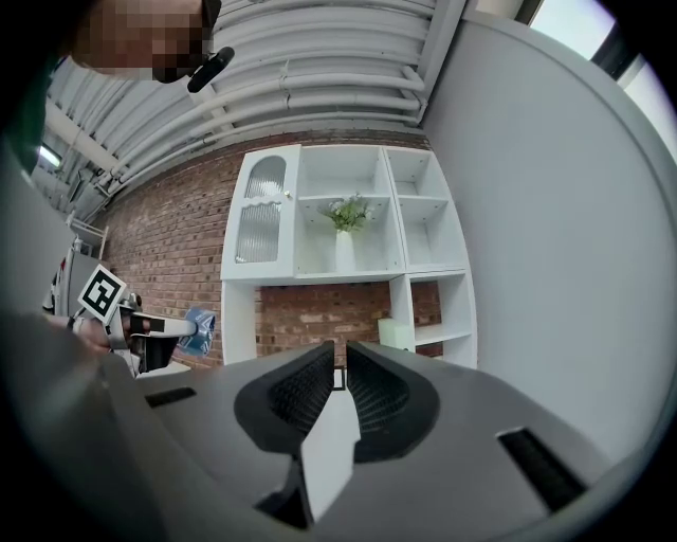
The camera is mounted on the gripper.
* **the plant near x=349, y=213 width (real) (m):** 0.160
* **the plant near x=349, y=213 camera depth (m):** 0.602
